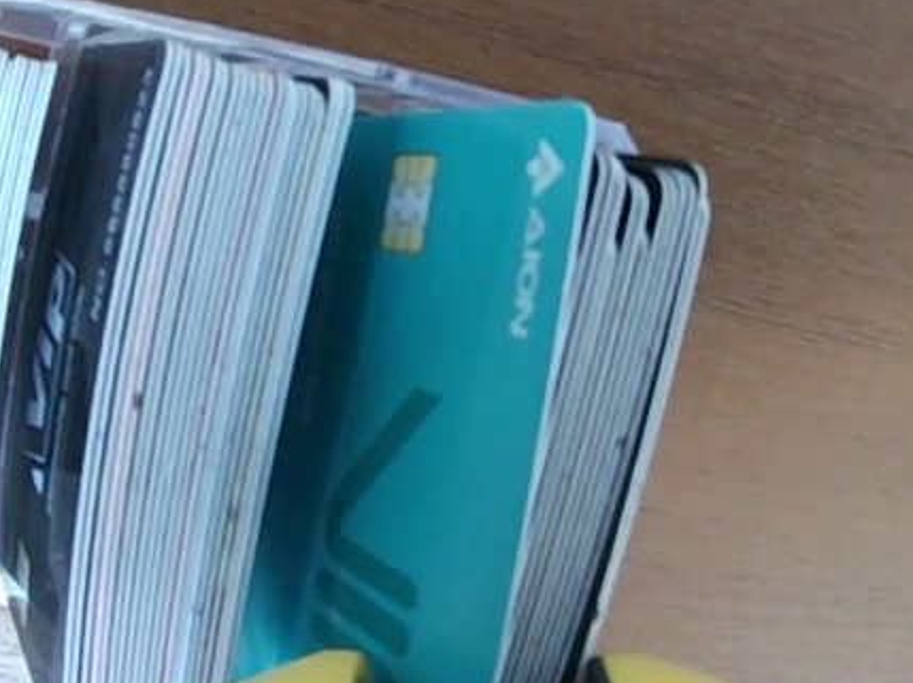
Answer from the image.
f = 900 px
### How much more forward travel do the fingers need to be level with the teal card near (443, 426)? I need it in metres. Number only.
0.011

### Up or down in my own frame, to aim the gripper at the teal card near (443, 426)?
up

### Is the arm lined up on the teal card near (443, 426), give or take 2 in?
yes

